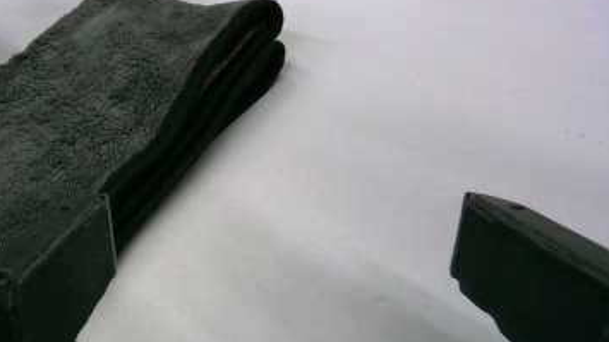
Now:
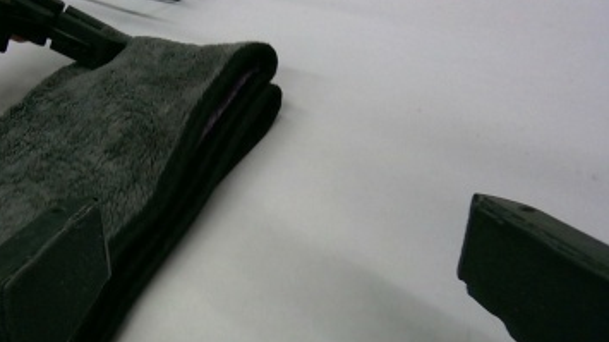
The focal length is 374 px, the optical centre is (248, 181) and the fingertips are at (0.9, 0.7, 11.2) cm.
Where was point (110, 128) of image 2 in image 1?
[116, 75]
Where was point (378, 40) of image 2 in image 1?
[381, 9]
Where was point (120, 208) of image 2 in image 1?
[123, 148]
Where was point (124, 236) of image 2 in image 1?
[125, 171]
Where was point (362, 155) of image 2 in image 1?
[361, 113]
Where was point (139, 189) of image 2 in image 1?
[142, 131]
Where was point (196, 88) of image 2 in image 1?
[203, 41]
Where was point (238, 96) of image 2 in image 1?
[242, 50]
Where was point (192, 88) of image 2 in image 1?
[199, 41]
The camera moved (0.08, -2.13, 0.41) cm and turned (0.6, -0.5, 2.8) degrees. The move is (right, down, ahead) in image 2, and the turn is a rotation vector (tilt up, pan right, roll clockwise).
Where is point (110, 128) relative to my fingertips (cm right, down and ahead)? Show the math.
Match in image 1: (116, 75)
Lens distortion: small
With the camera's turn undone = (116, 75) rotated by (-0.6, 0.5, -2.8) degrees = (115, 86)
Shift in y = 86 − 128 = -42 px
Pixels from centre = 86 − 181 = -95 px
Depth = (focal length × move down − pixels from centre × move ahead) / shift = (374 × (-2.13) − (-95) × 0.41) / (-42) = (-796.62 − (-38.95)) / (-42) = -757.67 / (-42) = 18.0 cm
Right of the camera = (x − centre x) × depth / focal length = (110 − 248) × 18.0 / 374 = -6.6 cm
Down from the camera = (y − centre y) × depth / focal length = (128 − 181) × 18.0 / 374 = -2.6 cm
From the fingertips = (right, down, depth) − fingertips = (-6.6, -2.6, 18.0) − (0.9, 0.7, 11.2) = (-7.5, -3.3, 6.8) cm
Between the fingers? no
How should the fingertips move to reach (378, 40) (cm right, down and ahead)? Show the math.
Match in image 1: (381, 9)
Lens distortion: small
With the camera's turn undone = (381, 9) rotated by (-0.6, 0.5, -2.8) degrees = (376, 7)
Shift in y = 7 − 40 = -33 px
Pixels from centre = 7 − 181 = -174 px
Depth = (focal length × move down − pixels from centre × move ahead) / shift = (374 × (-2.13) − (-174) × 0.41) / (-33) = (-796.62 − (-71.34)) / (-33) = -725.28 / (-33) = 22.0 cm
Right of the camera = (x − centre x) × depth / focal length = (378 − 248) × 22.0 / 374 = 7.6 cm
Down from the camera = (y − centre y) × depth / focal length = (40 − 181) × 22.0 / 374 = -8.3 cm
From the fingertips = (right, down, depth) − fingertips = (7.6, -8.3, 22.0) − (0.9, 0.7, 11.2) = (6.7, -9.0, 10.8) cm
Between the fingers? no
